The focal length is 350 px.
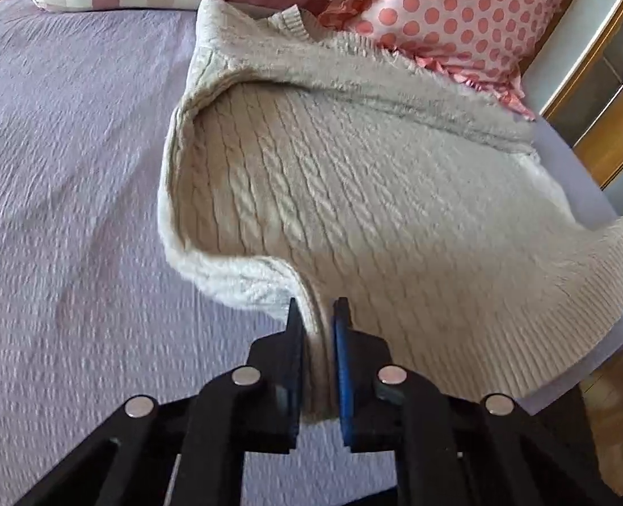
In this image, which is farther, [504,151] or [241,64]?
[504,151]

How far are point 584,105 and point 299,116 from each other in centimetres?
187.4

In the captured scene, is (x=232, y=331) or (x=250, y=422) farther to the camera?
(x=232, y=331)

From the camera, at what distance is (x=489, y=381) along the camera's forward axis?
174 mm

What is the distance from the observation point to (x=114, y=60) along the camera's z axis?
0.23 m

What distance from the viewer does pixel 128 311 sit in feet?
0.45

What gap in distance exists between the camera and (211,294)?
5.77 inches

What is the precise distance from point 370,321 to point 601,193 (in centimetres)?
74.9

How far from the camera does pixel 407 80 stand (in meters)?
0.35

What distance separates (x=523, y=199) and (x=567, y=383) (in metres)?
0.21

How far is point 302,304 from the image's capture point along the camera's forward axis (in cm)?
11.7

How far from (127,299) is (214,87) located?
153 mm

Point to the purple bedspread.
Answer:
(9, 193)

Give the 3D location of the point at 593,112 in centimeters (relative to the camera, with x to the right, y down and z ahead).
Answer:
(152.8, -72.1, 130.7)

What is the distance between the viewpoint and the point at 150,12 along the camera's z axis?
0.29 m

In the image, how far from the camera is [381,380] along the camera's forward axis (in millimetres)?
77

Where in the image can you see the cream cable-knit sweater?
(367,193)

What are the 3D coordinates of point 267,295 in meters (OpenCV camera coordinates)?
(-0.017, 0.017, 0.136)

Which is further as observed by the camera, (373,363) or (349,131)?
(349,131)
